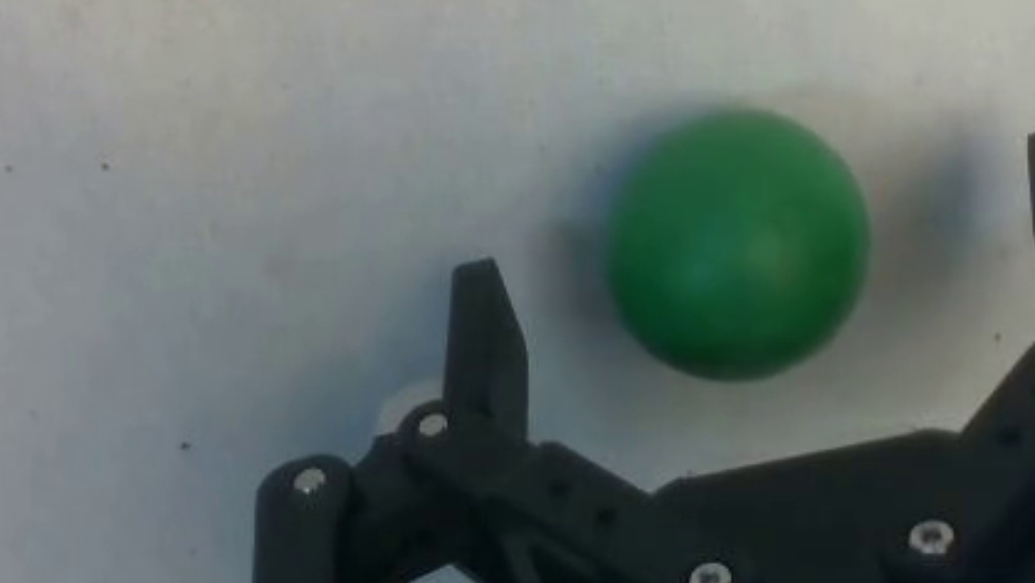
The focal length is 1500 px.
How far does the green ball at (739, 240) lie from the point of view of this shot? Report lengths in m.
0.219 m
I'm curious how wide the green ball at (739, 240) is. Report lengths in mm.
41 mm
